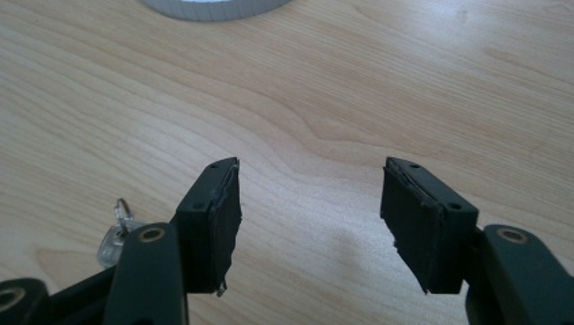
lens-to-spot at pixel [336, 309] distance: 13.4 cm
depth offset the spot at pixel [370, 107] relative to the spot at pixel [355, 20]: -3.0 cm
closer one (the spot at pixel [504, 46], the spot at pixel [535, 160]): the spot at pixel [535, 160]
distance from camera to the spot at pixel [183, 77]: 19.2 cm
